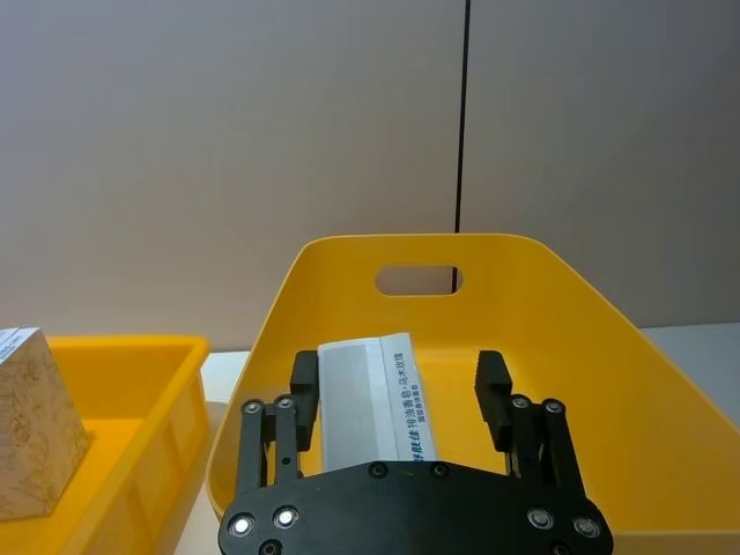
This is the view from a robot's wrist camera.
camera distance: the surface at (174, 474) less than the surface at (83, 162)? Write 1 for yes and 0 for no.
1
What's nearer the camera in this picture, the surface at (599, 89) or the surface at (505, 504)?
surface at (505, 504)
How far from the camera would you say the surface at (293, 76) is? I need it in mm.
363
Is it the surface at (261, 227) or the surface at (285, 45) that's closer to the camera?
surface at (285, 45)
